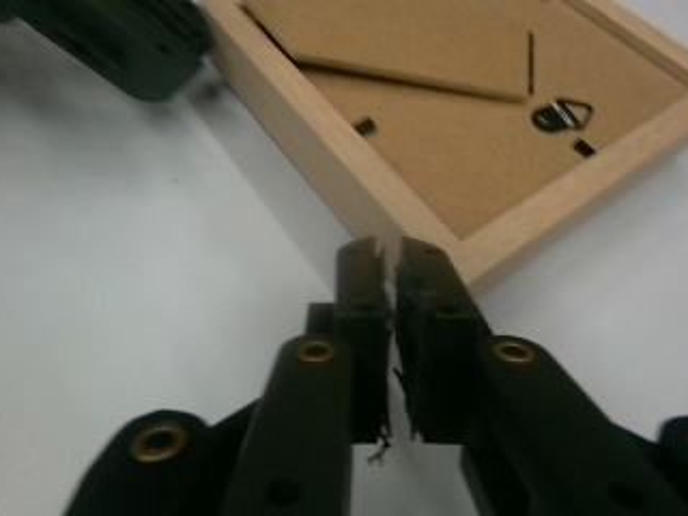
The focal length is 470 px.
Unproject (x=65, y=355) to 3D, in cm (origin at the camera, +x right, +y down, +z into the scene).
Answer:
(-7.0, 2.5, 11.7)

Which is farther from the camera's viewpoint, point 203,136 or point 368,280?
point 203,136

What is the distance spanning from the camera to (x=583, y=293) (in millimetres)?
136

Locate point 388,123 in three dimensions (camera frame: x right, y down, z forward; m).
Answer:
(0.012, -0.037, 0.128)

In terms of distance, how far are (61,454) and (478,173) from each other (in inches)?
4.75

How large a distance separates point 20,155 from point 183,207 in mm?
57

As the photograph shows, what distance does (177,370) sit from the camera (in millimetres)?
117

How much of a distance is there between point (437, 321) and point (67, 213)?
4.68 inches

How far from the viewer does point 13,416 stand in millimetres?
109

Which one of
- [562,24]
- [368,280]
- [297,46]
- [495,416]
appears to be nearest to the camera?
[495,416]

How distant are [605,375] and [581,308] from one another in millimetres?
19

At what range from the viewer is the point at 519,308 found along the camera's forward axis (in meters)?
0.132

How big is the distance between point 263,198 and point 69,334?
65mm

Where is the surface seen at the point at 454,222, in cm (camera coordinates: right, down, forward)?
(2.6, -0.8, 11.0)

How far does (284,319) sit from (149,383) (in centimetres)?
3.7

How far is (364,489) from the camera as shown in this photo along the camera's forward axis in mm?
107

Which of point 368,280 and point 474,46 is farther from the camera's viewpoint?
point 474,46

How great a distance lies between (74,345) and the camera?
0.388 feet

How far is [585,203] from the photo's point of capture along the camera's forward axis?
0.115 m

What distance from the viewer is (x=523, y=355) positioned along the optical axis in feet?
0.227

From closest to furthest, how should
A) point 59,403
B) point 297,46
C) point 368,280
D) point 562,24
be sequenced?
point 368,280 → point 59,403 → point 297,46 → point 562,24

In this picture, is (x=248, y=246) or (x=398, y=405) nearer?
(x=398, y=405)

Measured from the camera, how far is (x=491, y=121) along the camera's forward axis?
13.0 cm
